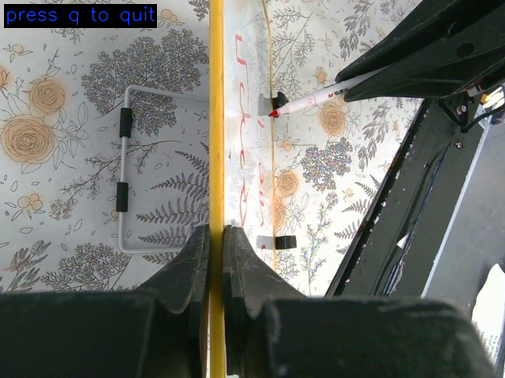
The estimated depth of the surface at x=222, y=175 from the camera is 136 mm.
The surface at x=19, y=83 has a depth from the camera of 263 mm.
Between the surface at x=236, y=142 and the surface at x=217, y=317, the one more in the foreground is the surface at x=217, y=317.
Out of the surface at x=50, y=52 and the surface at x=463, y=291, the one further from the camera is the surface at x=463, y=291.
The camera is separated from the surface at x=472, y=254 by 533 mm.
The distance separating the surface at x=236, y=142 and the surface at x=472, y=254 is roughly 512 mm.
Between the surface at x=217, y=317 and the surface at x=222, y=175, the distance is 54 mm.
